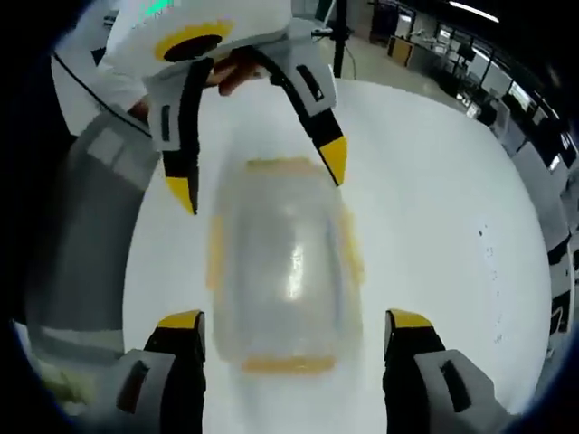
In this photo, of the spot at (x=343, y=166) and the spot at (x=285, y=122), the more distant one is the spot at (x=285, y=122).
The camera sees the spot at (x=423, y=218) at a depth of 23.3 cm.
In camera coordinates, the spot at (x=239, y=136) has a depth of 30.2 cm.
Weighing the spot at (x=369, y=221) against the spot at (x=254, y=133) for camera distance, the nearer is the spot at (x=369, y=221).
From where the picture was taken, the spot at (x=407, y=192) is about 25.2 cm away.
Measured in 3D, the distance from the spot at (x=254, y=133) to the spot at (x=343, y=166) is 23.1 cm.
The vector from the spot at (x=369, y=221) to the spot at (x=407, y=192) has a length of 9.2 cm.
